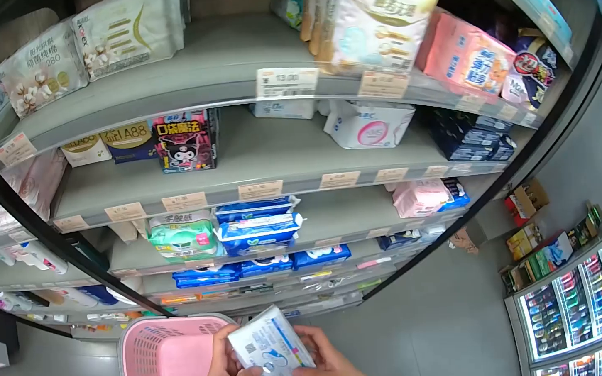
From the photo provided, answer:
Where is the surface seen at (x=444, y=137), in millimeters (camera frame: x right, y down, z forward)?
(265, -101, 415)

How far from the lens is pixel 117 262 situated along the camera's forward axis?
15.87 inches

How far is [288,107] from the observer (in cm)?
39.7

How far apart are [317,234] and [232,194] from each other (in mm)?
230

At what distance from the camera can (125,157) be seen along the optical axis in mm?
310

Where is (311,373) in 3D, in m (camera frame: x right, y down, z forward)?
(0.018, 0.237, 0.266)

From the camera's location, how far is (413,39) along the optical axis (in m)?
0.190

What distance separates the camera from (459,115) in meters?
0.372

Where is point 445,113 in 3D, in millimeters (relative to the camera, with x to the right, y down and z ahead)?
(261, -142, 397)

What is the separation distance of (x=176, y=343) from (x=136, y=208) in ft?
2.383

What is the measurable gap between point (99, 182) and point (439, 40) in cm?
50.1

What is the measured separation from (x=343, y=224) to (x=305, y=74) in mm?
368

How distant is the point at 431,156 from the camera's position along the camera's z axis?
0.410 meters

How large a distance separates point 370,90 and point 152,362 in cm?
99.6

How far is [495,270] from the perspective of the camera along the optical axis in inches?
61.14

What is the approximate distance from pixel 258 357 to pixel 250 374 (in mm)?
26

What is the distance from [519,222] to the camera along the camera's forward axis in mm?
1767

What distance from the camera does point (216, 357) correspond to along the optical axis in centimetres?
28.8
